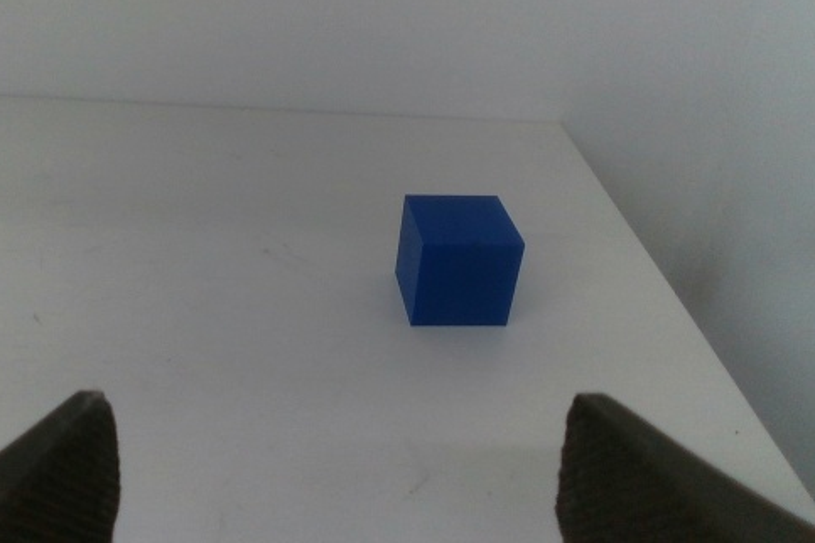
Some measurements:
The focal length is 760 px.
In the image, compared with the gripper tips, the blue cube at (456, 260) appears higher.
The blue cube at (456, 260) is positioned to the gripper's right.
